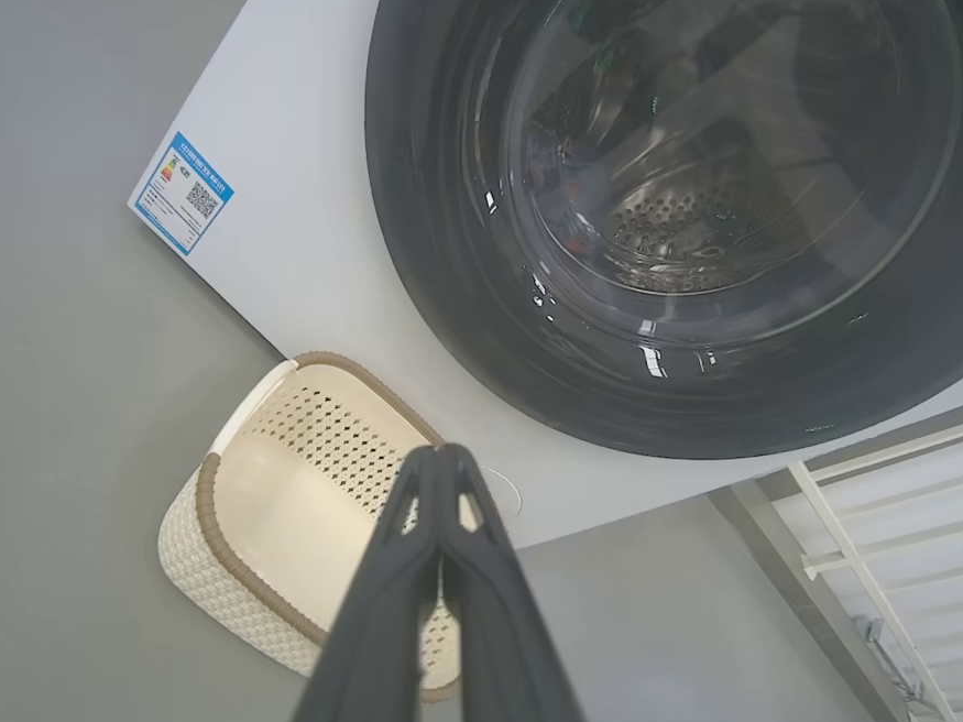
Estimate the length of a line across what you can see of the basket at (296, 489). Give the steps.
True size: about 22.5 cm
Endpoints: (221, 623), (364, 370)
Size in pixels = sqrt((364 - 221)^2 + (623 - 370)^2) = 291 px
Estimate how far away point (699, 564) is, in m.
1.186
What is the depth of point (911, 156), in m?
0.329
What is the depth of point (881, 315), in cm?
36.5
